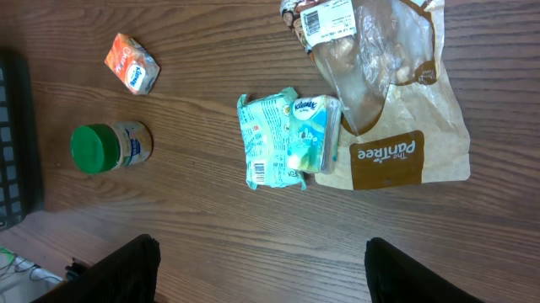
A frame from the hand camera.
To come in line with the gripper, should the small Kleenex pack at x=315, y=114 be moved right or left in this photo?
Left.

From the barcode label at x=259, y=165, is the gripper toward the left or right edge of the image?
Right.

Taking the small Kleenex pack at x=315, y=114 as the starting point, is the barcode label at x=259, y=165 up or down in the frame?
Down.

